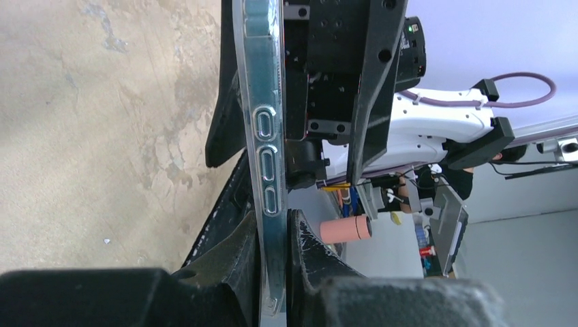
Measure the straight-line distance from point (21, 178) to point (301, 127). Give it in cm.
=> My estimate is 23 centimetres.
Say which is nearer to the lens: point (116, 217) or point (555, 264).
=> Point (116, 217) is closest.
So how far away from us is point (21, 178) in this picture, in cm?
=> It's about 23 centimetres away.
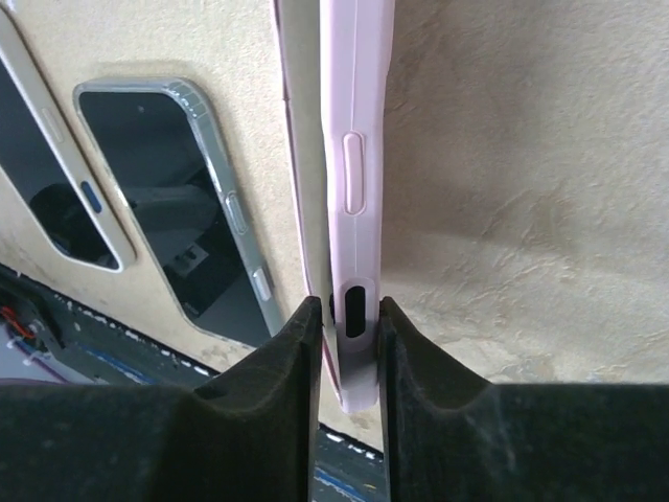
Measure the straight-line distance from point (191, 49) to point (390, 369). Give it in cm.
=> My estimate is 14 centimetres.
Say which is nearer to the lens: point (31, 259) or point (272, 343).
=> Point (272, 343) is closest.
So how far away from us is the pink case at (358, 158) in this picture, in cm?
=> It's about 10 centimetres away.
